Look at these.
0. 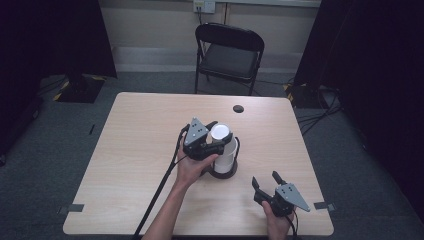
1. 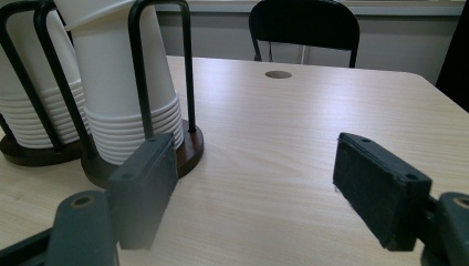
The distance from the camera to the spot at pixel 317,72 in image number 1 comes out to 17.8 inches.
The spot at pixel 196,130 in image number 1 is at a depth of 9.6 inches.
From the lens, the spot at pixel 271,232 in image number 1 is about 6.1 inches away.
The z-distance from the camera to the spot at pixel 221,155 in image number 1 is 8.9 inches.
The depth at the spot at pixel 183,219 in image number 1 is 6.4 inches.
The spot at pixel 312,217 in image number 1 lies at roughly 6.4 inches from the camera.
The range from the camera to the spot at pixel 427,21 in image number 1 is 47.7 inches.
